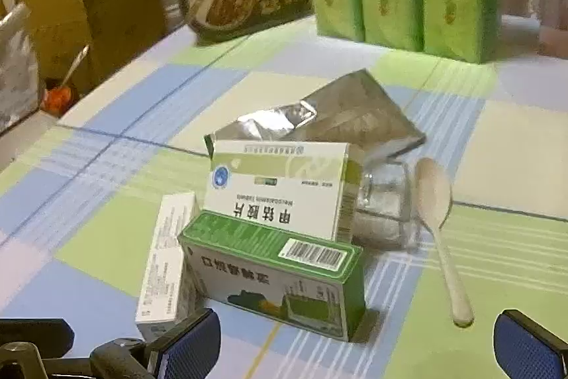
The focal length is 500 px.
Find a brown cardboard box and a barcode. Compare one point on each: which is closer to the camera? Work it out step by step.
Brown cardboard box: pixel (114, 15), depth ≈ 119.2 cm
Barcode: pixel (301, 252), depth ≈ 28.2 cm
Depths: 28.2 < 119.2
Answer: barcode
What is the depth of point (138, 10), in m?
1.302
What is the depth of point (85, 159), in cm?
47.8
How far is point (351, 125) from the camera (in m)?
0.415
